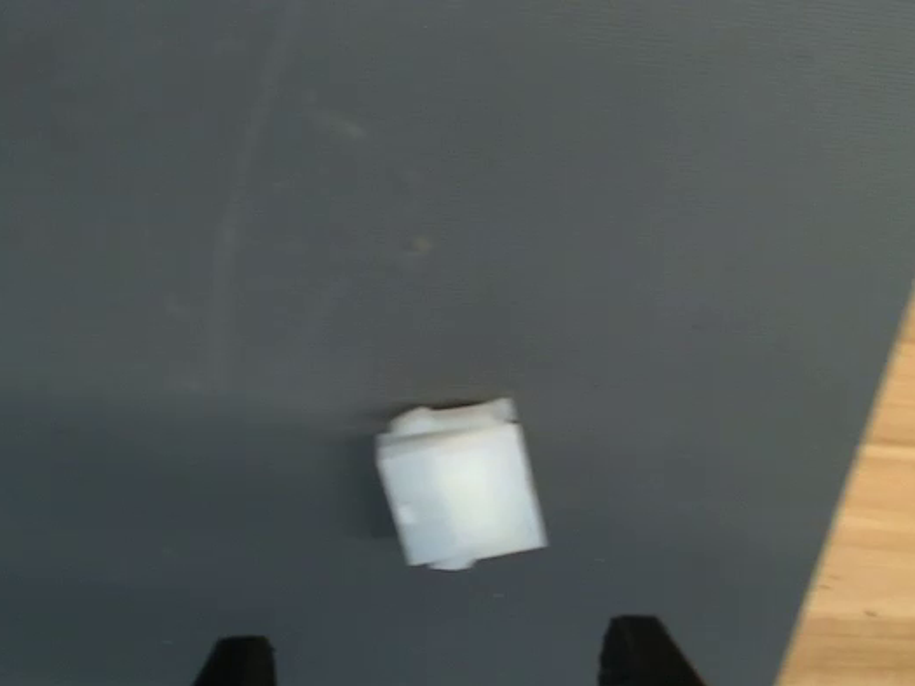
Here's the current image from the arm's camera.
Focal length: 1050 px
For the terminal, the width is 1 in.
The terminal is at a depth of 7 in.
